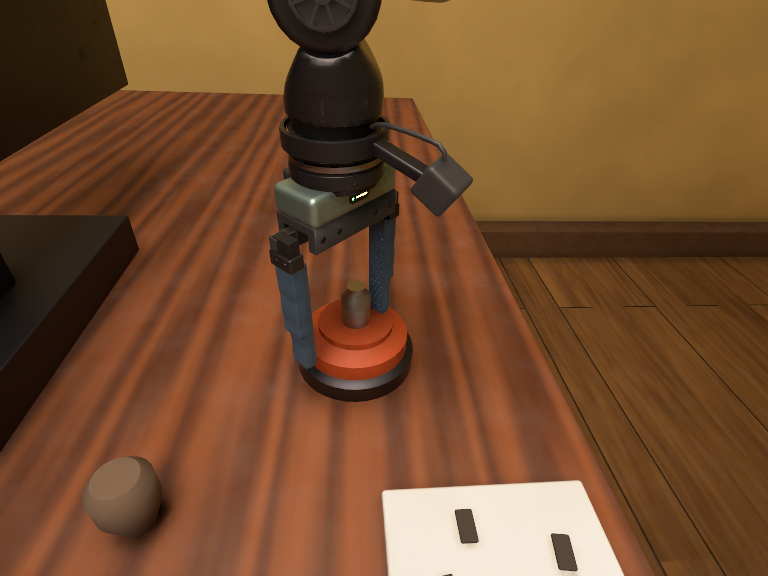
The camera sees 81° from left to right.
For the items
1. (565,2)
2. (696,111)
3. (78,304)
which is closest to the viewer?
(78,304)

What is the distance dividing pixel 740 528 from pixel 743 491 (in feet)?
0.375

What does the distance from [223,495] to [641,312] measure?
175.6 cm

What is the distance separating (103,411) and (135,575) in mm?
146

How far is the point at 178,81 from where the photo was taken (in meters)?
1.540

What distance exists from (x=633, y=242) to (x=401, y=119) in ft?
4.559

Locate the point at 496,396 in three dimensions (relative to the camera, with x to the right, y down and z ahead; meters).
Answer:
(0.102, 0.098, 0.404)

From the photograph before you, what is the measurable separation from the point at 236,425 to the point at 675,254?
221.7cm

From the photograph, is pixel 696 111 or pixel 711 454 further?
pixel 696 111

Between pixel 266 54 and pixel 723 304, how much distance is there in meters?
1.950

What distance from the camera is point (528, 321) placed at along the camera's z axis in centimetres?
162.1

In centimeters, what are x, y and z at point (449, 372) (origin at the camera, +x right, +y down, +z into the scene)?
(6.2, 8.0, 42.5)

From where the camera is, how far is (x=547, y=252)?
196.6 centimetres

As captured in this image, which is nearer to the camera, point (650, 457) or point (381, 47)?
point (650, 457)

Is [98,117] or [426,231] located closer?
[426,231]

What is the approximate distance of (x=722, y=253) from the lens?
2046mm

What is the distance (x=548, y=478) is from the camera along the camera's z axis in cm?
34.1

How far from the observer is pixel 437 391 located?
15.97 inches

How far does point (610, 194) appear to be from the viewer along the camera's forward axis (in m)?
1.932

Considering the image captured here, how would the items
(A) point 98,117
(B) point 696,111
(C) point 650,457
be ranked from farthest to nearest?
1. (B) point 696,111
2. (C) point 650,457
3. (A) point 98,117

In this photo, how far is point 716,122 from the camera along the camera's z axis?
1778mm

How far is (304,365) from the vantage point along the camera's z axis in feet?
1.171

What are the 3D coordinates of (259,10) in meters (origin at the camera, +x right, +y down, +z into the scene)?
(-0.400, -0.892, 1.437)
